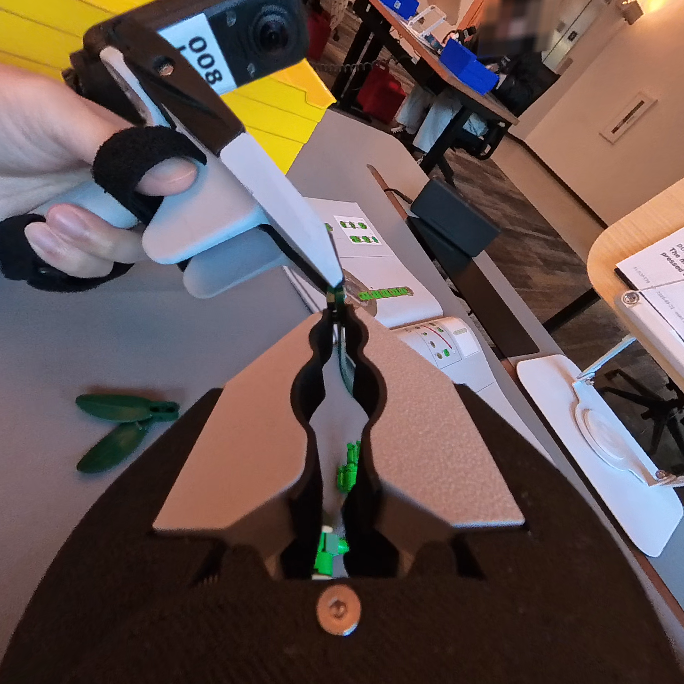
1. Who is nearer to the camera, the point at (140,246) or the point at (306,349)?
Between the point at (140,246) and the point at (306,349), the one more in the foreground is the point at (306,349).
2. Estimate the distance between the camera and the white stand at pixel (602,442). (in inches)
Looking through the camera, the white stand at pixel (602,442) is about 16.8 inches away.
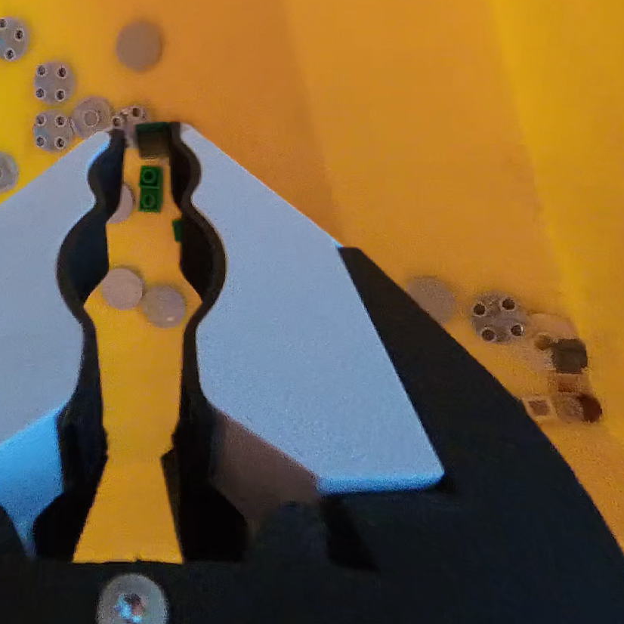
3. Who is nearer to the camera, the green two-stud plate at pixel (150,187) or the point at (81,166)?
Between the green two-stud plate at pixel (150,187) and the point at (81,166), the one more in the foreground is the point at (81,166).
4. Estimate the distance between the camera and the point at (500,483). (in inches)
Looking through the camera, the point at (500,483) is about 3.0 inches away.
